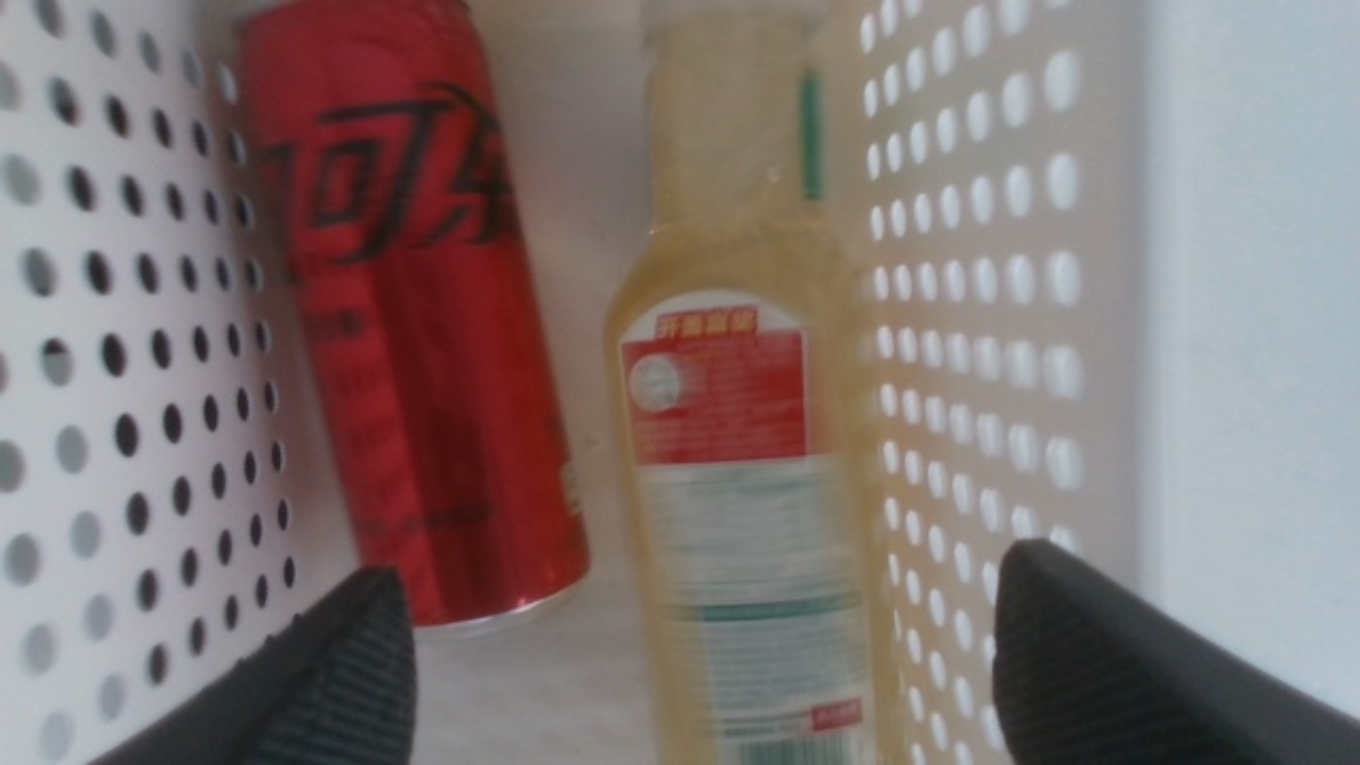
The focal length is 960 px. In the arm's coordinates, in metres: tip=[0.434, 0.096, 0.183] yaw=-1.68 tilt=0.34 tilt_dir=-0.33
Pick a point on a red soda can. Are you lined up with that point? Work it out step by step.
Red soda can: pixel (404, 319)
Spot straight below the gripper: (674, 514)
Offset right in the image ≈ -0.058 m
Offset up in the image ≈ 0.044 m
Image right, in the arm's axes = (cos(yaw), sin(yaw)) = (cos(-1.68), sin(-1.68)) = (-0.109, -0.994)
Image up, in the arm's axes = (-sin(yaw), cos(yaw)) = (0.994, -0.109)
Move = offset right × image right + offset up × image up = -0.058 × (-0.109, -0.994) + 0.044 × (0.994, -0.109) = (0.050, 0.053) m
Target = tip + move = (0.434, 0.096) + (0.050, 0.053) = (0.484, 0.149) m
Length of the move = √(0.050² + 0.053²) = 0.073 m
Lined up (within 0.02 m)? 0.073 ≥ 0.02, so no
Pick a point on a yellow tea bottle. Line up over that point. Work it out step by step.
Yellow tea bottle: pixel (742, 426)
Spot straight below the gripper: (674, 514)
Offset right in the image ≈ 0.015 m
Offset up in the image ≈ 0.019 m
Image right, in the arm's axes = (cos(yaw), sin(yaw)) = (cos(-1.68), sin(-1.68)) = (-0.109, -0.994)
Image up, in the arm's axes = (-sin(yaw), cos(yaw)) = (0.994, -0.109)
Move = offset right × image right + offset up × image up = 0.015 × (-0.109, -0.994) + 0.019 × (0.994, -0.109) = (0.017, -0.017) m
Target = tip + move = (0.434, 0.096) + (0.017, -0.017) = (0.451, 0.079) m
Length of the move = √(0.017² + (-0.017)²) = 0.024 m
Lined up already (within 0.02 m)? 0.024 ≥ 0.02, so no
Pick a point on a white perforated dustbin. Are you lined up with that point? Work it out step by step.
White perforated dustbin: pixel (978, 298)
Spot straight below the gripper: (674, 514)
Offset right in the image ≈ 0.064 m
Offset up in the image ≈ 0.043 m
Image right, in the arm's axes = (cos(yaw), sin(yaw)) = (cos(-1.68), sin(-1.68)) = (-0.109, -0.994)
Image up, in the arm's axes = (-sin(yaw), cos(yaw)) = (0.994, -0.109)
Move = offset right × image right + offset up × image up = 0.064 × (-0.109, -0.994) + 0.043 × (0.994, -0.109) = (0.036, -0.068) m
Target = tip + move = (0.434, 0.096) + (0.036, -0.068) = (0.470, 0.028) m
Length of the move = √(0.036² + (-0.068)²) = 0.077 m
Lined up (within 0.02 m)? 0.077 ≥ 0.02, so no
